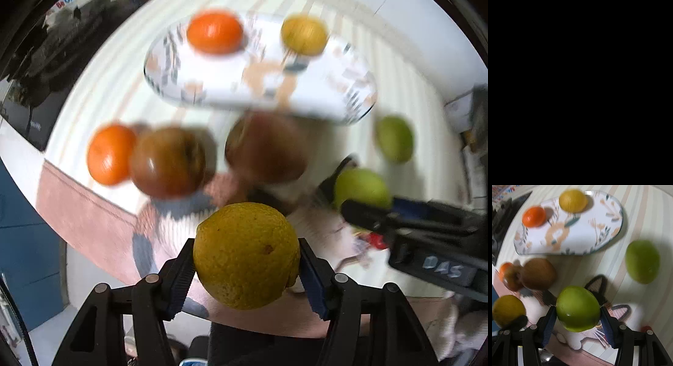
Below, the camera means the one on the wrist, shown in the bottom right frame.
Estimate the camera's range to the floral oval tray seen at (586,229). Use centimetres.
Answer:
17 centimetres
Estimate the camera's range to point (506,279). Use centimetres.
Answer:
17 centimetres
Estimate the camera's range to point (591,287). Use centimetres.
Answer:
17 centimetres
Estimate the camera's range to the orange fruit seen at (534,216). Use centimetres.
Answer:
17 centimetres
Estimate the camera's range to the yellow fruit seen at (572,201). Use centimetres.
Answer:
14 centimetres
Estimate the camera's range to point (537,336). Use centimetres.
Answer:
6 centimetres
